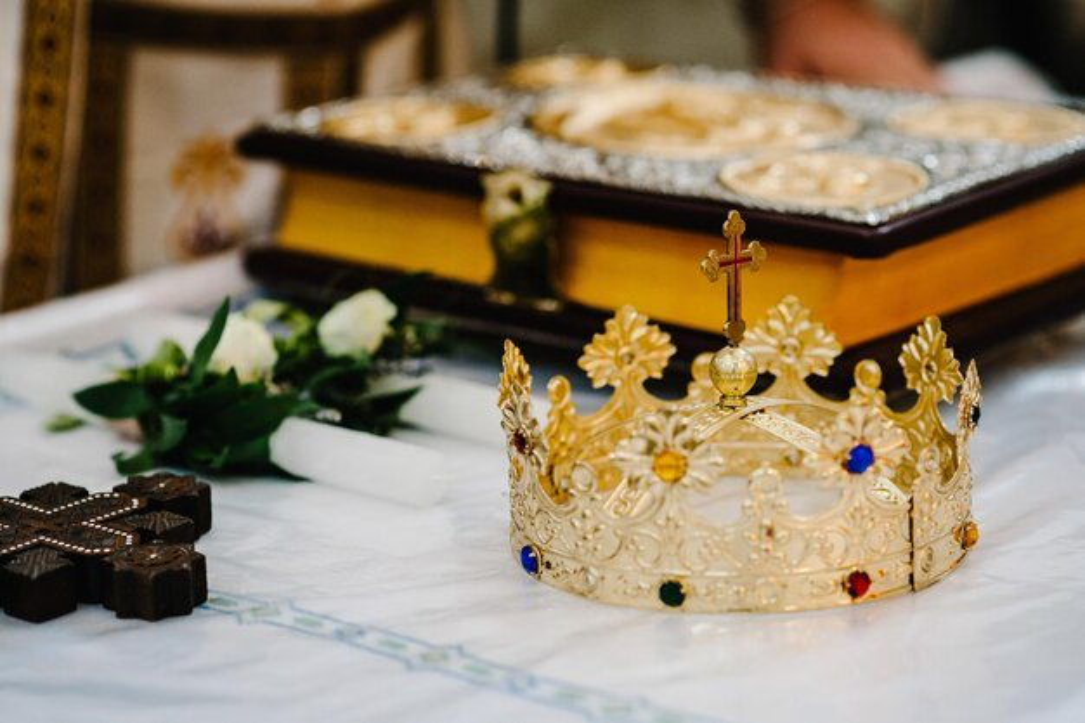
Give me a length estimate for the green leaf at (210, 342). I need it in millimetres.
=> It measures roughly 40 millimetres.
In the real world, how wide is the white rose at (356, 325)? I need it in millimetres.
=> Looks like 37 millimetres.
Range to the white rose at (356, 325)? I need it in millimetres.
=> It's 1158 millimetres away.
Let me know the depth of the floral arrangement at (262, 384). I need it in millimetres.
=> It's roughly 1116 millimetres from the lens.
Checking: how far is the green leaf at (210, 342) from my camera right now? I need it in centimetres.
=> Its depth is about 111.9 centimetres.
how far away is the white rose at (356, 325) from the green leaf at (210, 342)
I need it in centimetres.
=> They're about 7.3 centimetres apart.
